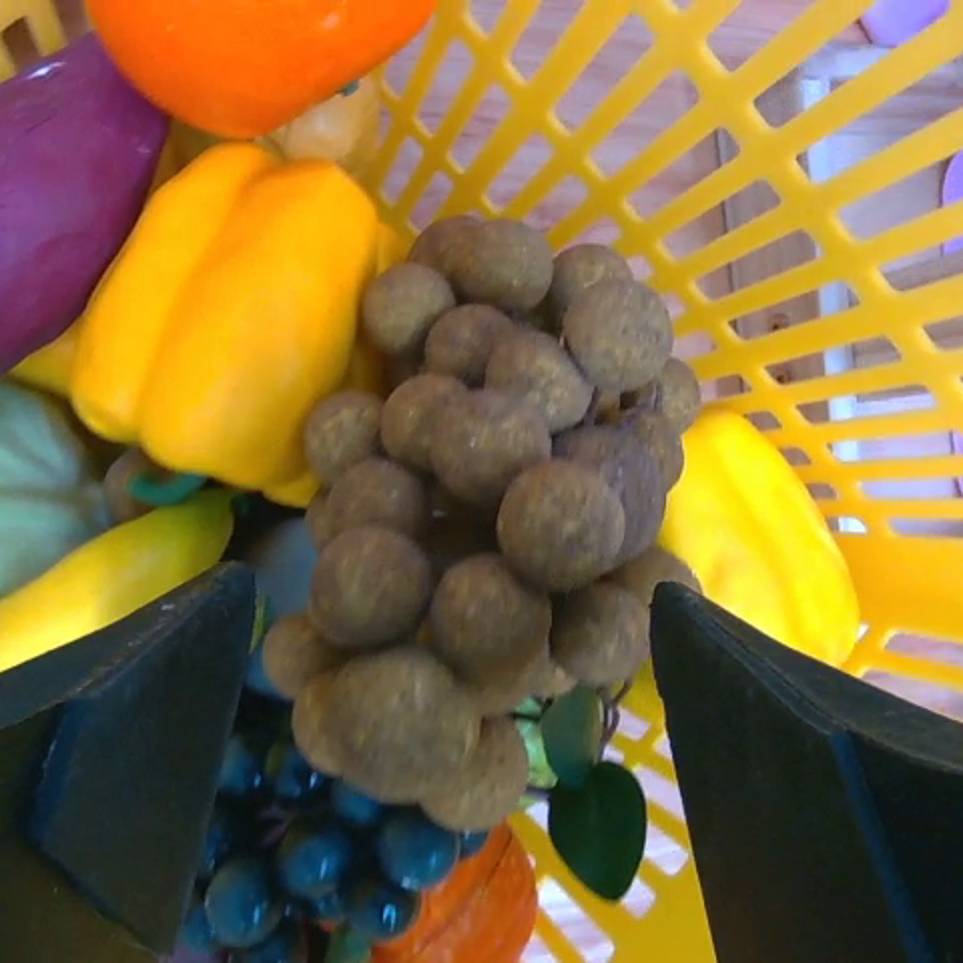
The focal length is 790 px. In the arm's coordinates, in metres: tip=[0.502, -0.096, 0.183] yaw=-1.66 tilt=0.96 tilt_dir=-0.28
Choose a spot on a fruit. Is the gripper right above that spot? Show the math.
Fruit: at (420, 853)
Going straight down, the gripper lands at: (447, 585)
Error right in the picture: about 0.002 m
Error up in the picture: about -0.061 m
Picture right, in the arm's axes = (cos(yaw), sin(yaw)) = (cos(-1.66), sin(-1.66)) = (-0.089, -0.996)
Picture up, in the arm's axes = (-sin(yaw), cos(yaw)) = (0.996, -0.089)
Move = error right * picture right + error up * picture up = 0.002 * (-0.089, -0.996) + (-0.061) * (0.996, -0.089) = (-0.061, 0.003) m
Goal = tip + move = (0.502, -0.096) + (-0.061, 0.003) = (0.441, -0.093) m
Distance to move = sqrt((-0.061)^2 + 0.003^2) = 0.061 m
Lined up (within 0.02 m)? 0.061 >= 0.02, so no
